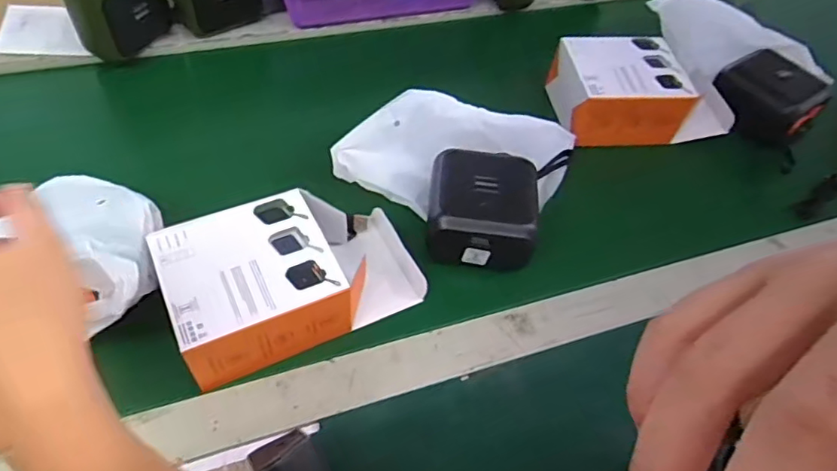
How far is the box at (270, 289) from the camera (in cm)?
41.3
